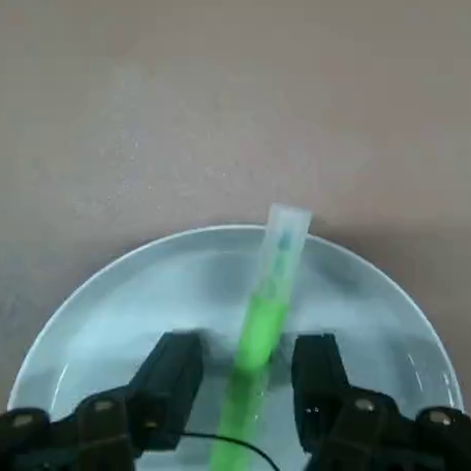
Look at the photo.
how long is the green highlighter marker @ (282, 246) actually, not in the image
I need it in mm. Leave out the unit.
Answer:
68
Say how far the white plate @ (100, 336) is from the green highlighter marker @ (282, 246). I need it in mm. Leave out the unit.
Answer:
86
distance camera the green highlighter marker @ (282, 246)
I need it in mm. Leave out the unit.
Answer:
160
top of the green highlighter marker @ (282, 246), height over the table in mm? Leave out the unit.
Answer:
26
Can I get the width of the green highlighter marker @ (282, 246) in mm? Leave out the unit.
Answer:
14
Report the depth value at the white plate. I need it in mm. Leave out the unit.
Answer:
168
